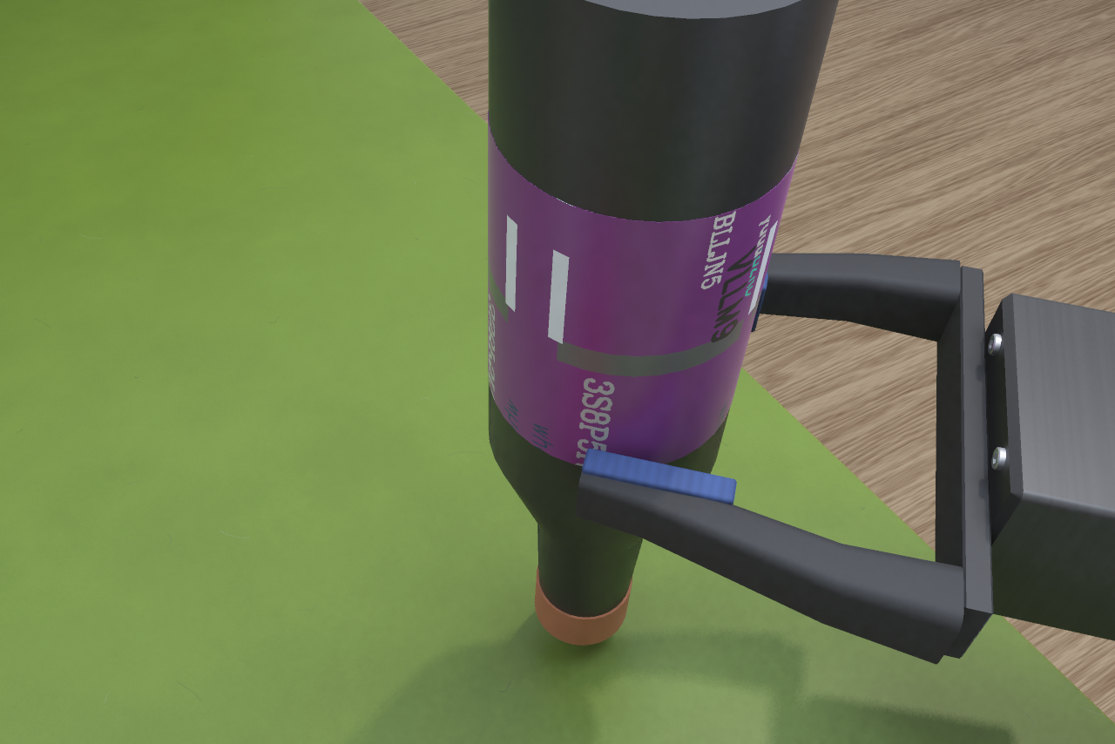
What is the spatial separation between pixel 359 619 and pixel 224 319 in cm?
17.3

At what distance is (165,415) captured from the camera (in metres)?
0.44

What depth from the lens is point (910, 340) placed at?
1434 millimetres

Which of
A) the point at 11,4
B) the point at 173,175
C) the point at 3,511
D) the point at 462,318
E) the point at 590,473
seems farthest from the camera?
the point at 11,4

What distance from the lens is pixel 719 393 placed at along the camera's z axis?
0.805ft

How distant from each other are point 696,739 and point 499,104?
0.22m

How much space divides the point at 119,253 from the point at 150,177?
0.205 ft

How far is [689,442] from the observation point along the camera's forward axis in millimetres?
251

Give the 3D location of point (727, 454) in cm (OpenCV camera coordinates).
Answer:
(6.5, 3.1, 42.4)

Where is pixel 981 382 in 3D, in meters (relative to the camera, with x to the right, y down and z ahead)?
(0.100, 0.003, 0.261)

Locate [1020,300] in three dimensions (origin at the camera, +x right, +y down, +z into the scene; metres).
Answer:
(0.109, -0.017, 0.261)

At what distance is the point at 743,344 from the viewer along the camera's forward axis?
241 millimetres

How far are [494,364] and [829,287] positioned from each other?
9.3 centimetres

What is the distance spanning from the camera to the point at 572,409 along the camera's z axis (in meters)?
0.24

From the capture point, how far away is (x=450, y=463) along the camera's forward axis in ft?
1.39

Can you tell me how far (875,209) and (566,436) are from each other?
1492 mm

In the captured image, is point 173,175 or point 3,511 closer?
point 3,511

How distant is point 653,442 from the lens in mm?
245

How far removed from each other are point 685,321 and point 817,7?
0.07 m

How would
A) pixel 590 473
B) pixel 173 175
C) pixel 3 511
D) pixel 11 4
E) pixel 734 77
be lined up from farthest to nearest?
pixel 11 4
pixel 173 175
pixel 3 511
pixel 590 473
pixel 734 77

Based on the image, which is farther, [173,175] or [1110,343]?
[173,175]

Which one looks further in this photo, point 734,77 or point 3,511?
point 3,511

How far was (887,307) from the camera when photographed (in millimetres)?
288
